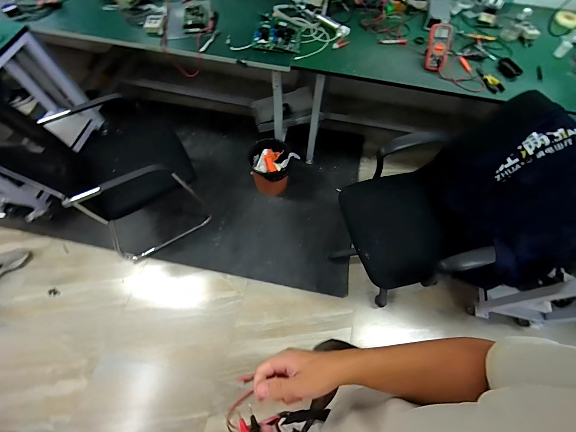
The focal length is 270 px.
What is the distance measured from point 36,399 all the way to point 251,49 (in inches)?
74.39

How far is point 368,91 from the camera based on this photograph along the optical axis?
2.01m

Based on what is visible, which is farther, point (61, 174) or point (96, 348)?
point (96, 348)

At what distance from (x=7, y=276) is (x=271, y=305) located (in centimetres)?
146.4

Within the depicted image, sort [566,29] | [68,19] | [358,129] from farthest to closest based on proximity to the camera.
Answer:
[358,129] > [68,19] > [566,29]

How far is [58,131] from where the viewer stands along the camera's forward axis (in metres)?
1.75

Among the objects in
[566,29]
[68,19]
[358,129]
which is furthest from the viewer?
[358,129]

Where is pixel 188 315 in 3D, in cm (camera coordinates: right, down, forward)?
(-54.0, 53.7, 147.7)

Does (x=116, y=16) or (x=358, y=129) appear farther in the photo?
(x=358, y=129)

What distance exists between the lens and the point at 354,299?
1488 millimetres

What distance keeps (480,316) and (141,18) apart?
221.0 cm

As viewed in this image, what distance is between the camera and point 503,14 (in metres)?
1.29

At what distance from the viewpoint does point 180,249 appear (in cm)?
162.2

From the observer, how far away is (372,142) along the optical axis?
6.078 feet

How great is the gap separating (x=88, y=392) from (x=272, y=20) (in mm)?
1983

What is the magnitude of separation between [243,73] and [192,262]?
140.6 centimetres

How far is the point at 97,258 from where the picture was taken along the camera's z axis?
1570 mm

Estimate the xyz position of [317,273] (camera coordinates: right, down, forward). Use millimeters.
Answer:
(168, 325, 1551)

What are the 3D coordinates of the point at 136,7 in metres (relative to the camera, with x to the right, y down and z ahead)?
(-0.769, -1.055, 1.384)

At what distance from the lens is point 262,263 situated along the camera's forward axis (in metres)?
1.58

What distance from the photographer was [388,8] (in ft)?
4.32

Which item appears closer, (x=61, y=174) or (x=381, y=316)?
(x=61, y=174)

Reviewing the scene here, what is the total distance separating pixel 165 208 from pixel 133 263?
368mm
